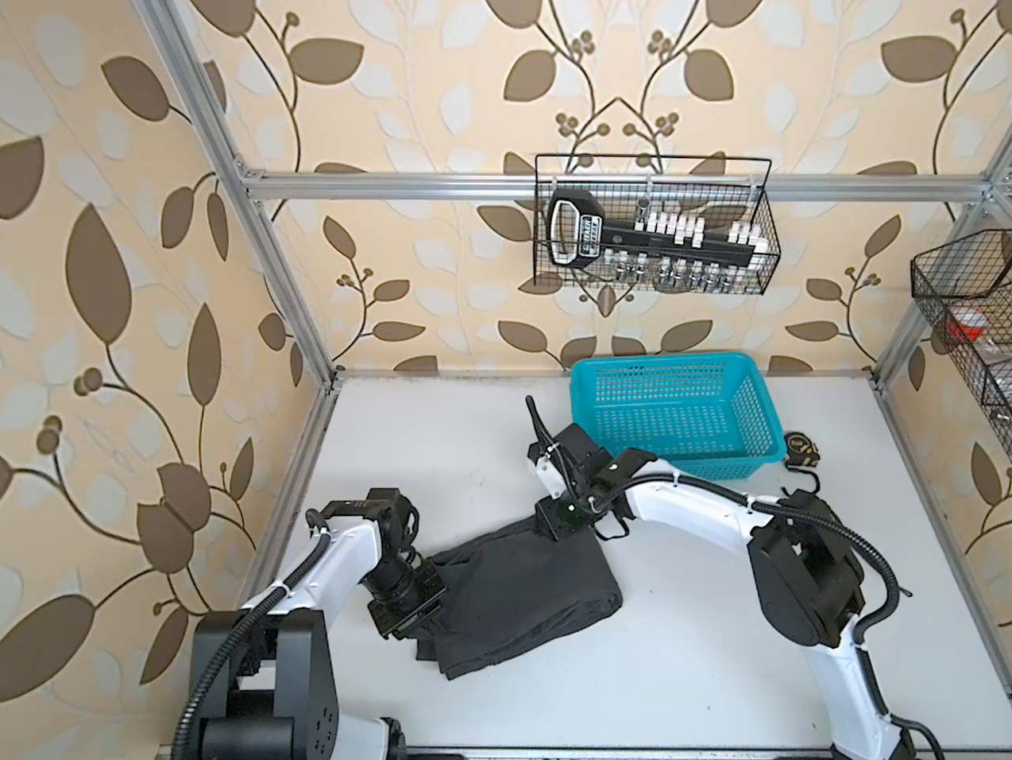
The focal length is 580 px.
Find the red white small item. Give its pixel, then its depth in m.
(963, 318), 0.892 m
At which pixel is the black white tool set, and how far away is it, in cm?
(578, 234), 86.6 cm
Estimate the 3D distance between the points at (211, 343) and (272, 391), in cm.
17.6
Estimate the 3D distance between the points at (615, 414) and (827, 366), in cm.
47.8
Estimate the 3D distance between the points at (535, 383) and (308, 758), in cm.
86.6
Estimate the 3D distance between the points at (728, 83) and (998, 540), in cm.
82.9
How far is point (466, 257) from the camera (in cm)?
104.3
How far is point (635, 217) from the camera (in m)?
0.835
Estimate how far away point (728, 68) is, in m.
0.820
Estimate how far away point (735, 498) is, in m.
0.600
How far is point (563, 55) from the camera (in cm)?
81.0
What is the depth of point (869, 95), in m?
0.842
